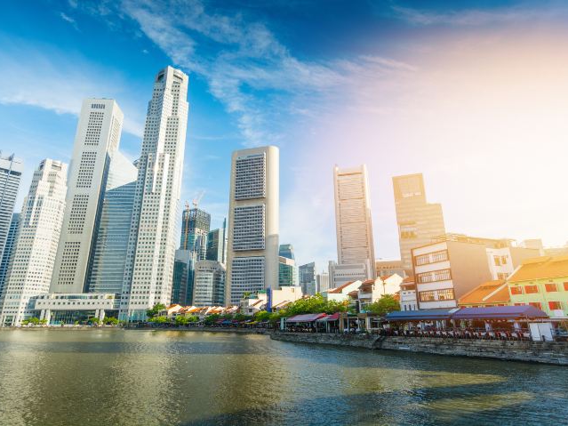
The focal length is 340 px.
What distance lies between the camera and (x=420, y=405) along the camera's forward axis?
2569cm

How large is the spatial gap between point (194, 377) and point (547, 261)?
61334 mm

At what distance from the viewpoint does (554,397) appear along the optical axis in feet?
86.2

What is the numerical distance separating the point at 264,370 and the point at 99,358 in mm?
30692

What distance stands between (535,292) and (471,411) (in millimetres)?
43358

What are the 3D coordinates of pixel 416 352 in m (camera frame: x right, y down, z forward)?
(22.61, 23.81, 56.96)

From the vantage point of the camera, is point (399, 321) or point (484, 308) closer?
point (484, 308)

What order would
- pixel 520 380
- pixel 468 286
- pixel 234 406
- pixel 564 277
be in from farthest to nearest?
pixel 468 286
pixel 564 277
pixel 520 380
pixel 234 406

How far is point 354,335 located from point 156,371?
4249 centimetres

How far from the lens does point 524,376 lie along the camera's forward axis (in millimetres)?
33827

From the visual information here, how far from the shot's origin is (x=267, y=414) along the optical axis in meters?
25.1

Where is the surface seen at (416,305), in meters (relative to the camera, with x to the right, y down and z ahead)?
(31.00, 21.65, 78.11)

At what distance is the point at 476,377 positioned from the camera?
34.3 meters

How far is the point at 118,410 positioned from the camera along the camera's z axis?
2700cm

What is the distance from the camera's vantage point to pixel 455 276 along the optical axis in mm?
69955

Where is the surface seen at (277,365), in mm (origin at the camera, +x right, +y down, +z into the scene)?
(-807, 21245, 47001)

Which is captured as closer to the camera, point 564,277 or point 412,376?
point 412,376

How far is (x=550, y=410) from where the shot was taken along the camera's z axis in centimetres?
2327

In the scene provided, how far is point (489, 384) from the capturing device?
3115cm

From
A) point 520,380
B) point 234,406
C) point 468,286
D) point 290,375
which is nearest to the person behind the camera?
point 234,406

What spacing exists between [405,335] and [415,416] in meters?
42.8

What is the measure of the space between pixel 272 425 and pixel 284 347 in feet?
176

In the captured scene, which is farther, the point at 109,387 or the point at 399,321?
the point at 399,321
